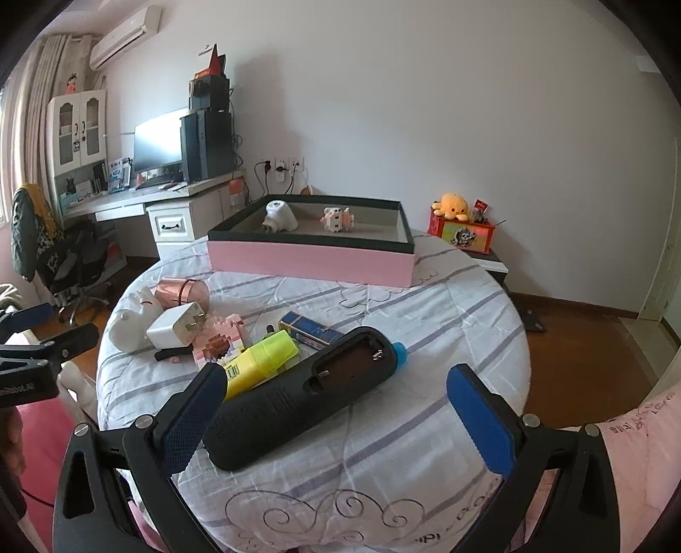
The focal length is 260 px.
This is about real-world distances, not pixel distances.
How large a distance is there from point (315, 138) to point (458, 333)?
1292 mm

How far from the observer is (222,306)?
268 mm

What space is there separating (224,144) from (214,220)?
16.66 inches

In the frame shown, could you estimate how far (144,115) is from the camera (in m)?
1.149

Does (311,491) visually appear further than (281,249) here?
No

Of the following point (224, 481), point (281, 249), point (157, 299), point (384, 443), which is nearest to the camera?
point (224, 481)

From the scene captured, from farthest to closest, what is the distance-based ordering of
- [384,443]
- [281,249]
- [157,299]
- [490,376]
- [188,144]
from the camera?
[188,144], [281,249], [157,299], [490,376], [384,443]

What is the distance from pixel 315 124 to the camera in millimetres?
1158

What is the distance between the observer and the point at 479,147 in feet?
3.533

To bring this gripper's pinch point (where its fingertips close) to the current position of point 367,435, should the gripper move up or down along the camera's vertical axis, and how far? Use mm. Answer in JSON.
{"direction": "down", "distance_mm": 56}

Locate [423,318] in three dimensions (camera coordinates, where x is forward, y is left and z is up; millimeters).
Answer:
(258, -90, -27)

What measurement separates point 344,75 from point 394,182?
2.101 feet

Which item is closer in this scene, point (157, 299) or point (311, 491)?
point (311, 491)

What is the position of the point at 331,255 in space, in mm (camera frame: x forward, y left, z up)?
(306, 5, 43)

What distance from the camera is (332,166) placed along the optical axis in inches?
49.94

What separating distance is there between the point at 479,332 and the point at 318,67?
1424 mm

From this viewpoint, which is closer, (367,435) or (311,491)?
(311,491)

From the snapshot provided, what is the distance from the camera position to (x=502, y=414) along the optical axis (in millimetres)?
65

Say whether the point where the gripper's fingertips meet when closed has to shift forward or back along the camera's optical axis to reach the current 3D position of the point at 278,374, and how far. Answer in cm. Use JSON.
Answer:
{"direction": "forward", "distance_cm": 3.3}

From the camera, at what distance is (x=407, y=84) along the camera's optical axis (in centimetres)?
97.3

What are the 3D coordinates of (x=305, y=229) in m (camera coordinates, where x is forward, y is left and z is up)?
(0.463, 0.054, 0.113)

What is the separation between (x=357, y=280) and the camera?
31.8 cm

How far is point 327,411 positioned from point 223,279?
236 millimetres

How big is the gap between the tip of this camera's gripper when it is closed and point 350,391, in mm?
39

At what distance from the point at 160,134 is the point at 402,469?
5.928 feet

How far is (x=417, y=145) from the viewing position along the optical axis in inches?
44.94

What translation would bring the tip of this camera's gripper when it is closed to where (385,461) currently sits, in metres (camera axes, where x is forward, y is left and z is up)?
(0.005, -0.029, -0.067)
